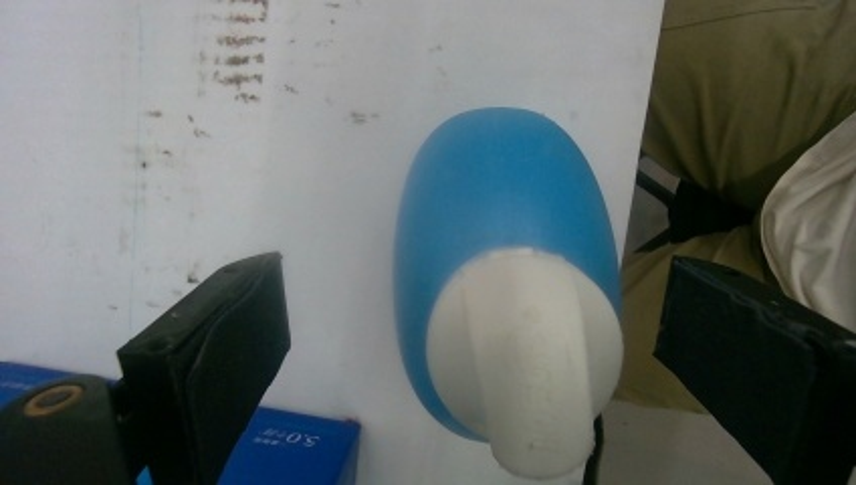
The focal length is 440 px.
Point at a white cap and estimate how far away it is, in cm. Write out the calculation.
Pixel: (523, 332)
Edges: (489, 441), (558, 257)
Span in pixels = √((558 − 489)² + (441 − 257)²) = 197 px
Actual span ≈ 3.2 cm
Distance from the camera = focal length × actual span / span in pixels = 440 × 3.2 / 197 = 7.1 cm
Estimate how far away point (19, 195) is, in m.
0.28
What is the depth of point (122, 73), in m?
0.27
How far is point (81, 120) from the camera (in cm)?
27.0
